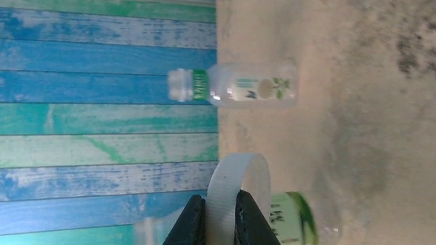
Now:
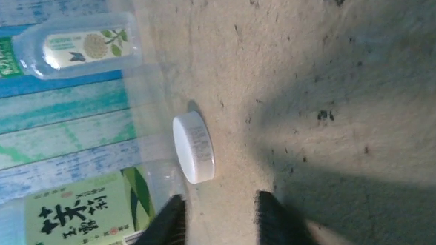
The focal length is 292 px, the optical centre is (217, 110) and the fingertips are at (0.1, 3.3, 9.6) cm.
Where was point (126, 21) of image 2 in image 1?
[291, 72]
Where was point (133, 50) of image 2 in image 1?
[289, 96]
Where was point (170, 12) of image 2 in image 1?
[387, 88]
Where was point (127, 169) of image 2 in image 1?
[291, 194]
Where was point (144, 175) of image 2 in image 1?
[307, 202]
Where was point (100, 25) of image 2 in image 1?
[272, 73]
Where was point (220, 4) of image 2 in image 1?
out of view
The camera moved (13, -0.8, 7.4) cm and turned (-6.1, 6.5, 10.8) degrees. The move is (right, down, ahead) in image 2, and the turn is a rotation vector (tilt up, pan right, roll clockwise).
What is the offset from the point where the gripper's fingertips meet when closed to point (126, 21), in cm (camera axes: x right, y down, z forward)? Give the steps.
Same point in image 1: (291, 72)
Lens distortion: small
With the camera's turn undone = (291, 72) rotated by (6.1, -6.5, -10.8) degrees = (247, 31)
Parallax in x = 247 - 126 = 121 px
Pixels from centre = 247 - 217 = 30 px
Depth = (focal length · move right - pixels from centre · move ahead) / parallax = (292 · 13 - 30 · 7.4) / 121 = (3796 - 222) / 121 = 3574 / 121 = 29.5 cm
Right of the camera = (x - centre x) · depth / focal length = (126 - 217) · 29.5 / 292 = -9.2 cm
Down from the camera = (y - centre y) · depth / focal length = (21 - 110) · 29.5 / 292 = -9.0 cm
Offset = (right, down, depth) - fingertips = (-9.2, -9.0, 29.5) - (0.1, 3.3, 9.6) = (-9.3, -12.3, 19.9) cm
If I closed now, would that point be between the fingertips? no
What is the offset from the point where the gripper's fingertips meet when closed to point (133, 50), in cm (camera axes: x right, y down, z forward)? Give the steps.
Same point in image 1: (289, 96)
Lens distortion: small
With the camera's turn undone = (289, 96) rotated by (6.1, -6.5, -10.8) degrees = (249, 55)
Parallax in x = 249 - 133 = 116 px
Pixels from centre = 249 - 217 = 32 px
Depth = (focal length · move right - pixels from centre · move ahead) / parallax = (292 · 13 - 32 · 7.4) / 116 = (3796 - 236.8) / 116 = 3559.2 / 116 = 30.7 cm
Right of the camera = (x - centre x) · depth / focal length = (133 - 217) · 30.7 / 292 = -8.8 cm
Down from the camera = (y - centre y) · depth / focal length = (50 - 110) · 30.7 / 292 = -6.3 cm
Offset = (right, down, depth) - fingertips = (-8.8, -6.3, 30.7) - (0.1, 3.3, 9.6) = (-8.9, -9.6, 21.1) cm
If I closed now, would that point be between the fingertips? no
